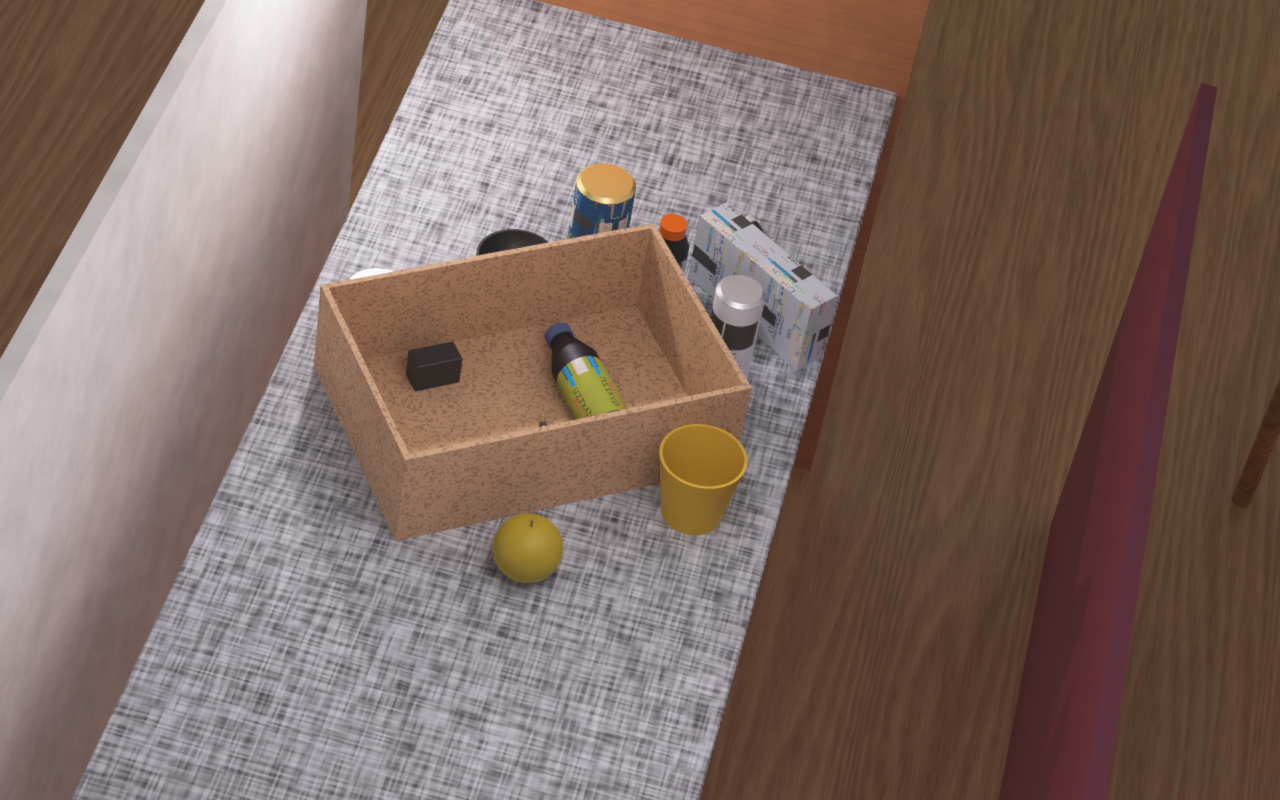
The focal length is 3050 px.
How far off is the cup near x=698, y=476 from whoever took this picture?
Approximately 10.4 ft.

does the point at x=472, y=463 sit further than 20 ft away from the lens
No.

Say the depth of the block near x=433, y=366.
Approximately 10.6 ft.

